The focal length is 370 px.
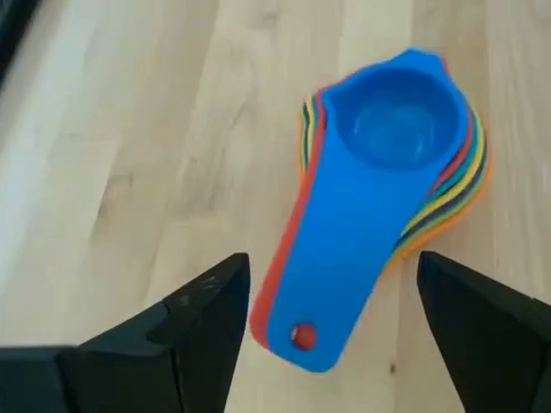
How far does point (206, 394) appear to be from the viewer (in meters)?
0.073

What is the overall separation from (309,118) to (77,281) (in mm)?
168

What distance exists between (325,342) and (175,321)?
0.257 ft

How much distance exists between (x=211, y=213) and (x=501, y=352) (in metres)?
0.180

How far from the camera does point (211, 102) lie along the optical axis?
0.836ft

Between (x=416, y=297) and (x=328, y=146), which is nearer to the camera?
(x=328, y=146)

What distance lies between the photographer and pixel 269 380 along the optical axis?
188mm

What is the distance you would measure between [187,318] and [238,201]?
0.159m

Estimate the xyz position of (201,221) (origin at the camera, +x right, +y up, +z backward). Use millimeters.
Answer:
(-44, -9, -226)

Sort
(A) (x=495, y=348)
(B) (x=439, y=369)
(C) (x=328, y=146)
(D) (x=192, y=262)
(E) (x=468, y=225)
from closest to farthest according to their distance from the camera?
(A) (x=495, y=348) → (C) (x=328, y=146) → (B) (x=439, y=369) → (E) (x=468, y=225) → (D) (x=192, y=262)

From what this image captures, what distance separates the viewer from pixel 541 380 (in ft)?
0.187

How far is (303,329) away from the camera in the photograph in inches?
5.23

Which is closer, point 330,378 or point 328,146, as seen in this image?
point 328,146

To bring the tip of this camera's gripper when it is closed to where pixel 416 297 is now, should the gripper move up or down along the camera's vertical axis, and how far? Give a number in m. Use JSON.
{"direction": "down", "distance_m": 0.027}

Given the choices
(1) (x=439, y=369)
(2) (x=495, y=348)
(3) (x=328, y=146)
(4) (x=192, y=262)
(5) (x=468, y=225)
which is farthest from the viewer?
(4) (x=192, y=262)

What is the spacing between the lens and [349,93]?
150 mm

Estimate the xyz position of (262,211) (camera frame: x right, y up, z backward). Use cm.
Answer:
(-0.7, -0.3, -22.1)

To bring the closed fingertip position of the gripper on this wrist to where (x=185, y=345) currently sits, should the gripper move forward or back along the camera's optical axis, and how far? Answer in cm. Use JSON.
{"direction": "back", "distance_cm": 4.5}

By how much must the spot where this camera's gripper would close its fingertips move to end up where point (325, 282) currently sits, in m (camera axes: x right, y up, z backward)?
(0.000, -0.007, -0.023)

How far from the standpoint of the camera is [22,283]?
0.766 ft

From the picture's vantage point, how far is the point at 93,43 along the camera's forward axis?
0.967ft

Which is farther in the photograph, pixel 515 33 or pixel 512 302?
pixel 515 33

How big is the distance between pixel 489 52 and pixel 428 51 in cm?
3.8

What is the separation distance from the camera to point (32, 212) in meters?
0.250

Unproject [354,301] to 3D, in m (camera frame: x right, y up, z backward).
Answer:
(0.028, -0.033, -0.129)

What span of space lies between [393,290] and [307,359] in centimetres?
7.7

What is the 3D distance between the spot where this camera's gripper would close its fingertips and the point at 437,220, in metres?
0.060
